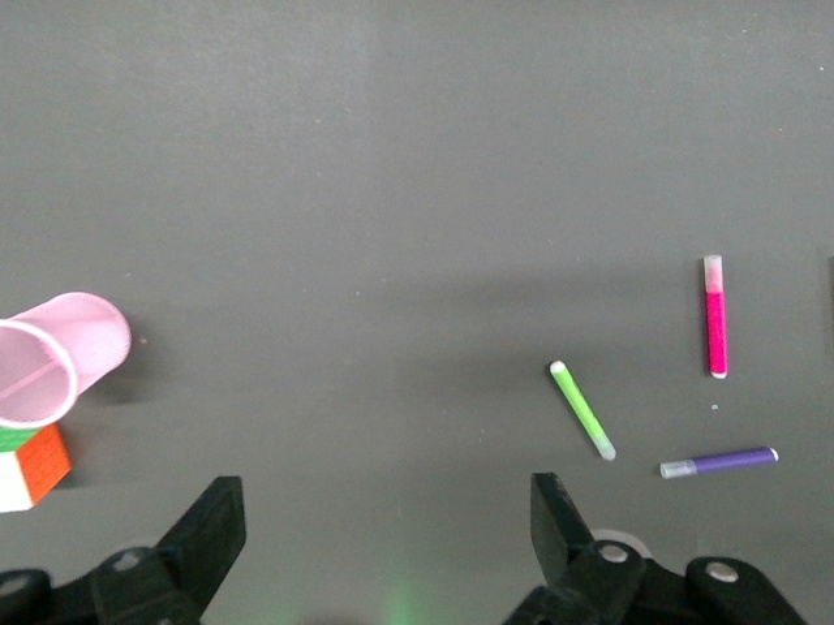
> If the end effector wanted to touch the pink cup @ <65, 352>, how should it shift along each of its own axes, in cm? Count right and down and forward as positive.
-26.3, -1.6, 22.3
